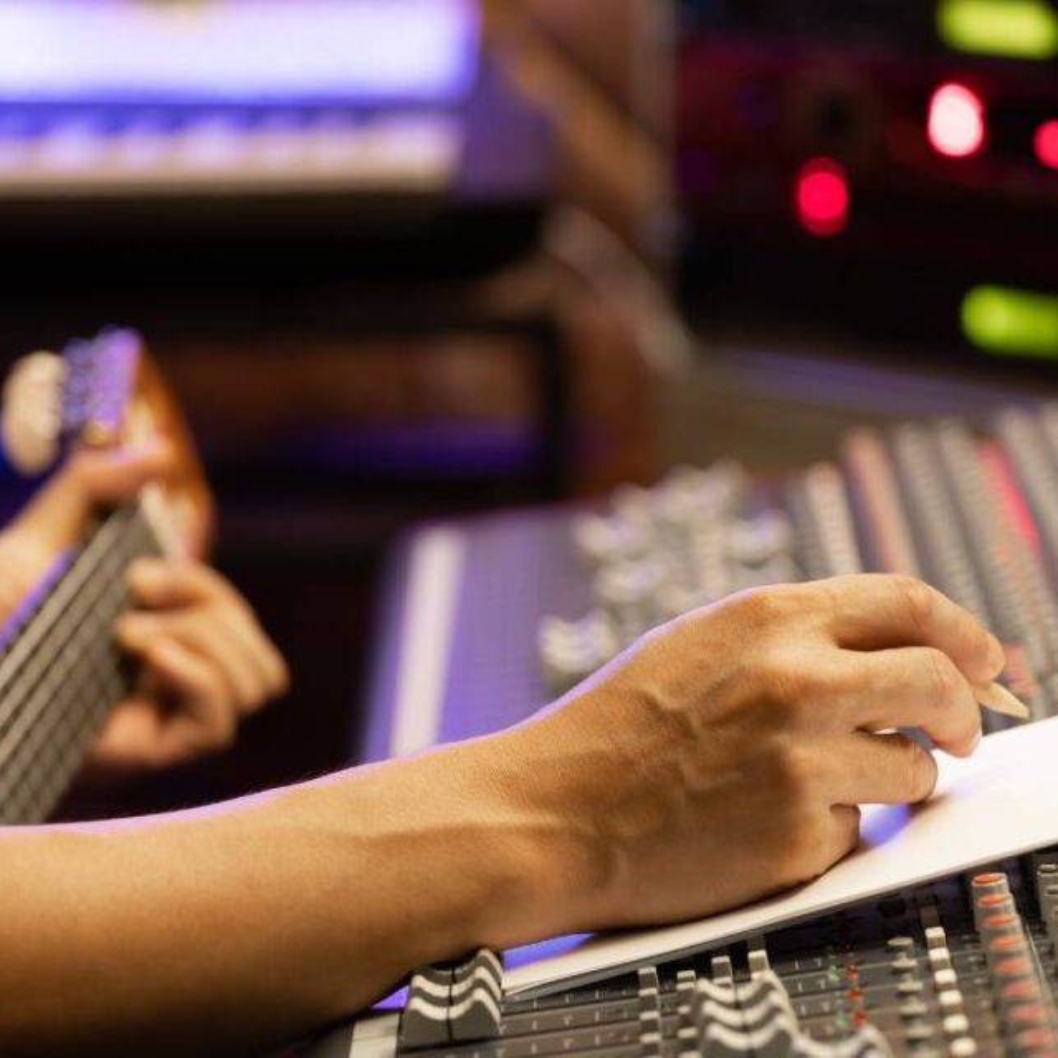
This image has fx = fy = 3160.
Tell which is farther away: the guitar headstock or the white paper sheet @ (986, 819). Use a full sentence.
Between the guitar headstock and the white paper sheet @ (986, 819), the greater distance from the camera belongs to the guitar headstock.

Guess how far the spot at (1015, 876) is from the lens. Measure in inches. Use a full sentence.
The picture puts the spot at (1015, 876) at a depth of 38.5 inches.

How far off is the spot at (711, 214) from whoever took this picture (inches)? Use a full sentence.
The depth of the spot at (711, 214) is 79.0 inches.

What distance separates the guitar headstock @ (104, 419) from the white paper sheet @ (986, 819) (inches)? Use a full sentence.
The Euclidean distance from the guitar headstock @ (104, 419) to the white paper sheet @ (986, 819) measures 23.4 inches.

At what distance from the camera does the spot at (762, 855) appear (inches)? Use a full sentence.
In this image, the depth of the spot at (762, 855) is roughly 38.7 inches.

What's the depth of the spot at (9, 876) in this frame (inches)? Use a full sentence.
The depth of the spot at (9, 876) is 38.0 inches.

